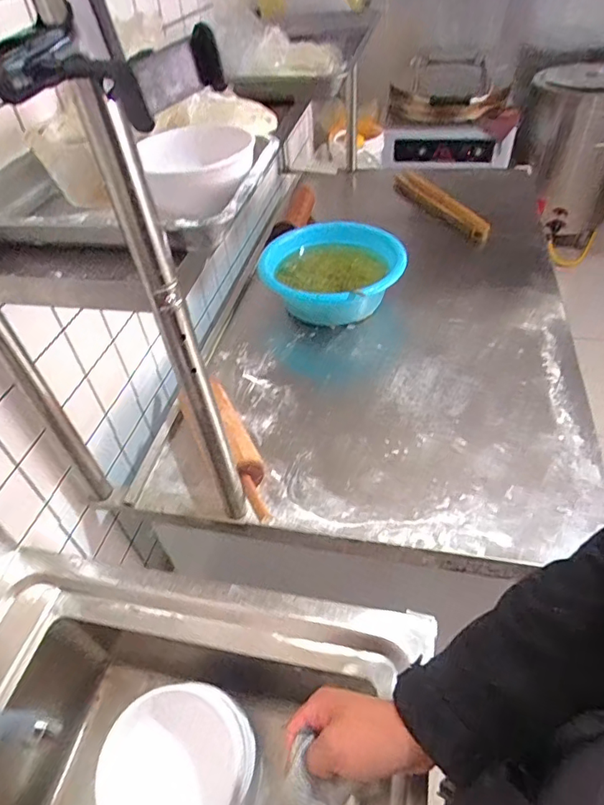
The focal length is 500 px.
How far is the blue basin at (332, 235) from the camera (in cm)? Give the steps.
Endpoints: (256, 265), (407, 264)
Real span ≈ 36.0 cm
Span in the image = sqrt((407 - 256)^2 + (265 - 264)^2) = 151 px
Distance = focal length * real span / span in the image = 500 * 36.0 / 151 = 119.2 cm
